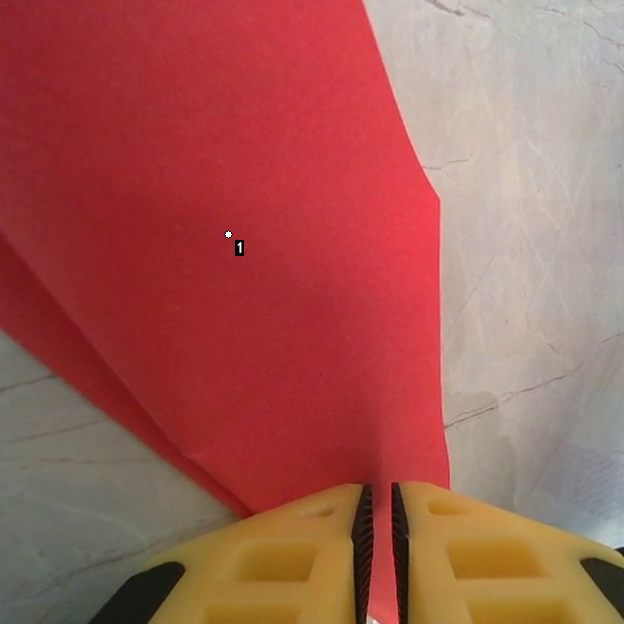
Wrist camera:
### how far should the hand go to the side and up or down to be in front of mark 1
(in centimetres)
Left 2.0cm; up 5.3cm

